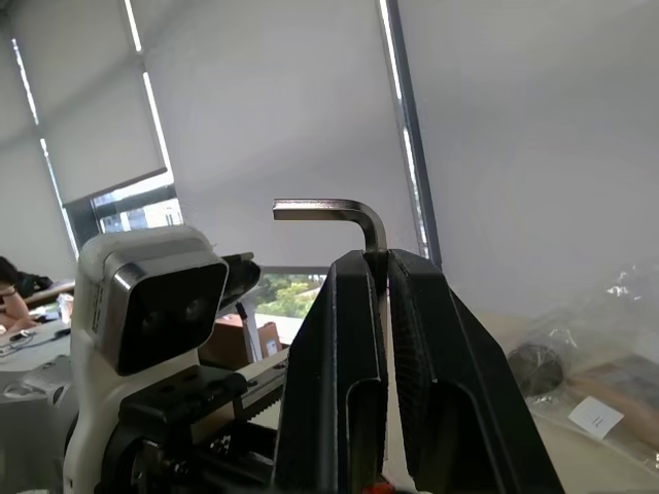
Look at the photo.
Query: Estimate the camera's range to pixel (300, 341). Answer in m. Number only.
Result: 0.069
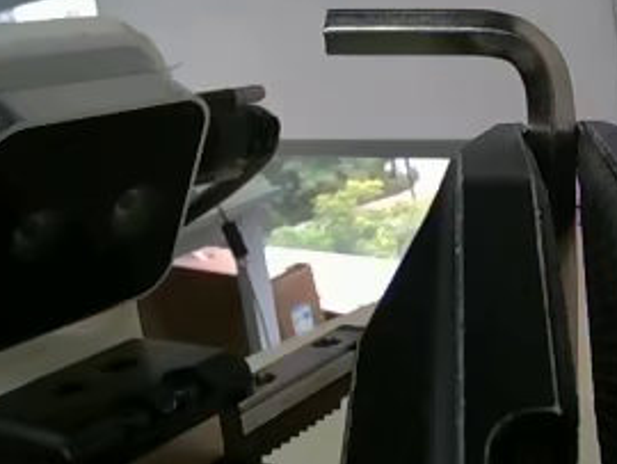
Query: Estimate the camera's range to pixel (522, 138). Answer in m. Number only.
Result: 0.090
